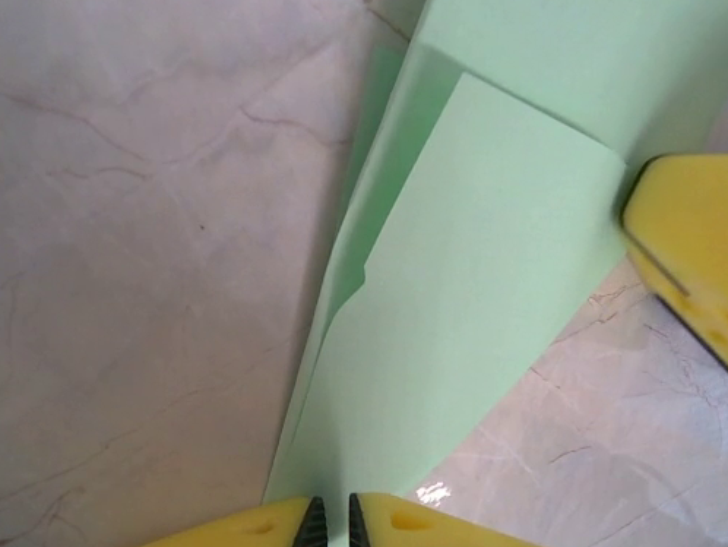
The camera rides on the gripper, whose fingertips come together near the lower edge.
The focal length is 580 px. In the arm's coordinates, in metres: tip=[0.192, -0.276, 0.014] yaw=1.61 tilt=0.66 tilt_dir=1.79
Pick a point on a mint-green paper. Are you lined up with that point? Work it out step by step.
Mint-green paper: at (619, 47)
Where the gripper would land if lowered straight down: (320, 515)
Gap right in the picture ≈ 0.067 m
Gap up in the picture ≈ 0.072 m
Picture right, in the arm's axes = (cos(yaw), sin(yaw)) = (cos(1.61), sin(1.61)) = (-0.039, 0.999)
Picture up, in the arm's axes = (-sin(yaw), cos(yaw)) = (-0.999, -0.039)
Move = gap right × picture right + gap up × picture up = 0.067 × (-0.039, 0.999) + 0.072 × (-0.999, -0.039) = (-0.075, 0.064) m
Target = tip + move = (0.192, -0.276) + (-0.075, 0.064) = (0.117, -0.212) m
Distance to move = √((-0.075)² + 0.064²) = 0.099 m
Lined up (within 0.02 m)? 0.099 ≥ 0.02, so no
